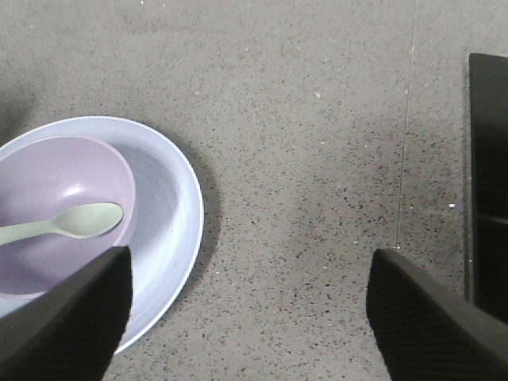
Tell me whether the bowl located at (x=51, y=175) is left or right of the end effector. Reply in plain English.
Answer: To grasp the bowl located at (x=51, y=175), the jaws have to slide left.
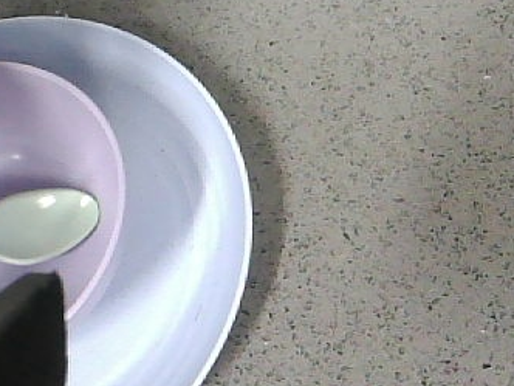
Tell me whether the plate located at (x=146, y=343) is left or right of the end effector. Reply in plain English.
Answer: To grasp the plate located at (x=146, y=343), the jaws have to slide left.
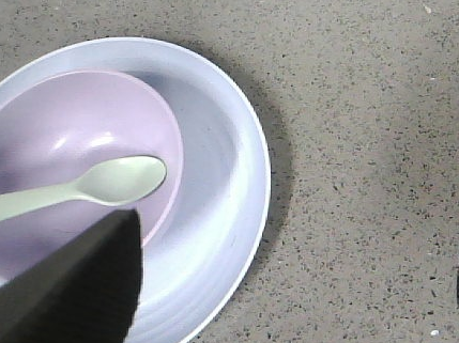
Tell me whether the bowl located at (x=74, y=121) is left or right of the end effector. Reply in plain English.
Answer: To grasp the bowl located at (x=74, y=121), the jaws have to slide left.
